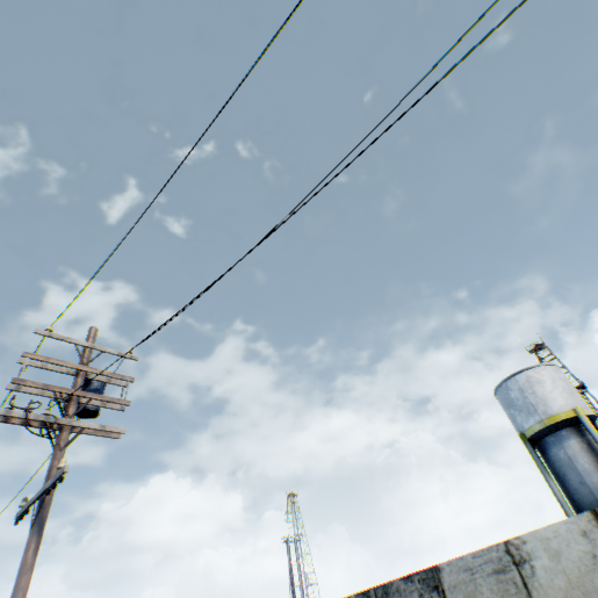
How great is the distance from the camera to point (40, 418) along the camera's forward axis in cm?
763

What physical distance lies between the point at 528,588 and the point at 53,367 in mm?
9503

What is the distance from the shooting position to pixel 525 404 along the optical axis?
69.3 feet

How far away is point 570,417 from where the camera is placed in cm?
1964

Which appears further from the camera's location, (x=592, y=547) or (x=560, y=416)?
(x=560, y=416)

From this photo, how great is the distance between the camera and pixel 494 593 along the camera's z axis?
5.19m

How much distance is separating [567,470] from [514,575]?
60.7ft

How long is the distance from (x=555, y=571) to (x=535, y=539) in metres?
0.36

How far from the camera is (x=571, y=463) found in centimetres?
1902

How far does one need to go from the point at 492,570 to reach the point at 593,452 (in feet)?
61.5

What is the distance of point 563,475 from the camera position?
1927 cm

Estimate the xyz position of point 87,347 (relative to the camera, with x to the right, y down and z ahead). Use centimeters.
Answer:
(-508, 118, 921)

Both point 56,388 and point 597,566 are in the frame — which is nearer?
point 597,566

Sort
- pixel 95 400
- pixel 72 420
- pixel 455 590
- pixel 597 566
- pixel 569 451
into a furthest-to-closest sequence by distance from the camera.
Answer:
pixel 569 451, pixel 95 400, pixel 72 420, pixel 455 590, pixel 597 566

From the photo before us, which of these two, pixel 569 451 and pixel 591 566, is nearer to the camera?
pixel 591 566

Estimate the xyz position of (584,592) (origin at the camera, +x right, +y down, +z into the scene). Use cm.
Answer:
(342, 352, 453)

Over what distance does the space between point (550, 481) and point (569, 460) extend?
4.83ft

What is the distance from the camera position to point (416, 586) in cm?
595

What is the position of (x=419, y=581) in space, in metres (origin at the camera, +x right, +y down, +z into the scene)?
(1.88, 4.37, 5.94)

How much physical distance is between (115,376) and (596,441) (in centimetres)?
2220

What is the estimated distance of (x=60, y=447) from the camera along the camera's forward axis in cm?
762

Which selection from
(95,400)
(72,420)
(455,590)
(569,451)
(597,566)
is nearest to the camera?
(597,566)

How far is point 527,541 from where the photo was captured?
5.10 meters
